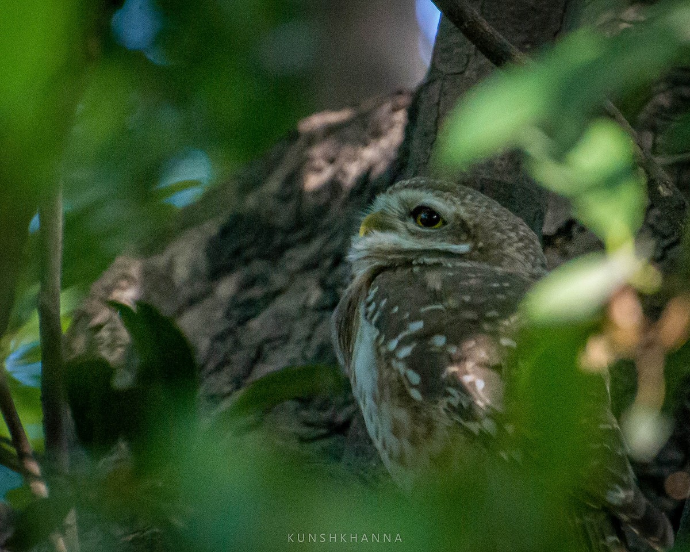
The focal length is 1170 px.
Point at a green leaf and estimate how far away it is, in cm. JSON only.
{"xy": [579, 287], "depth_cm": 33.9}
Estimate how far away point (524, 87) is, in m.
0.308
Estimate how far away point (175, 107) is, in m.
0.466
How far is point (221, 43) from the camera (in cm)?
43.9
